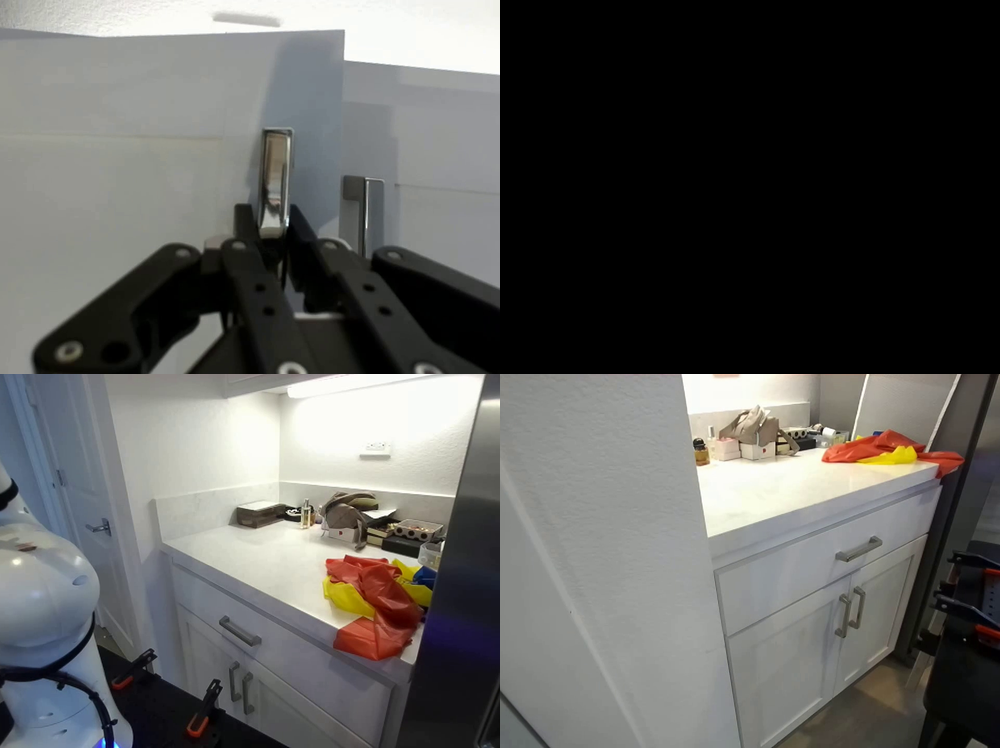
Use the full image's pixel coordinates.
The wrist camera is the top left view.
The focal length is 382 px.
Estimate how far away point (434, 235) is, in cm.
26.5
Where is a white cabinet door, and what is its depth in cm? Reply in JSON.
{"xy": [92, 207], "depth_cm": 25.6}
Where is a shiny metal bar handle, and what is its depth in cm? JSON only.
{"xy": [275, 179], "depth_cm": 14.8}
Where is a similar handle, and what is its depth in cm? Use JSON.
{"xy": [371, 213], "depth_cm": 25.4}
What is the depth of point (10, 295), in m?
0.255
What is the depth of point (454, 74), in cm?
29.4
